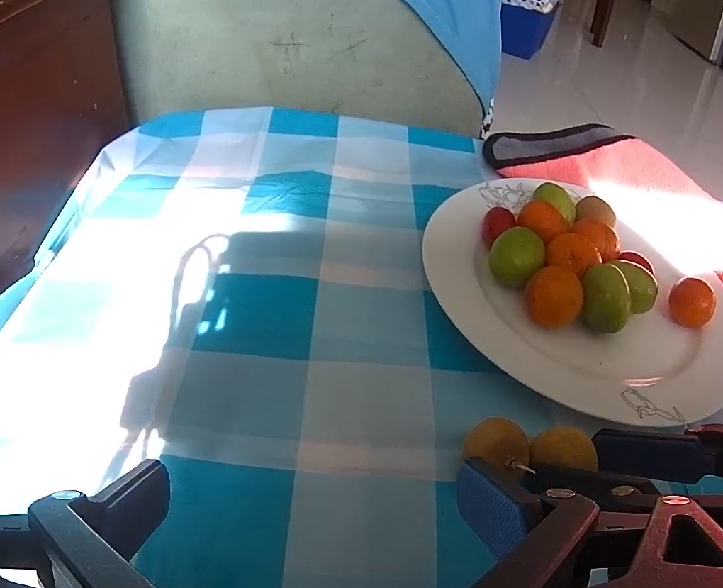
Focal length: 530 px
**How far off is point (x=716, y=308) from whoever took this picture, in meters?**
0.278m

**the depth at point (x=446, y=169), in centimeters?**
39.3cm

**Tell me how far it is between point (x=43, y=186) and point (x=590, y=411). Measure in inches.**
13.6in

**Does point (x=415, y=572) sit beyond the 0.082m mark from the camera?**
yes

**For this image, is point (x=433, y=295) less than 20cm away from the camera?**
no

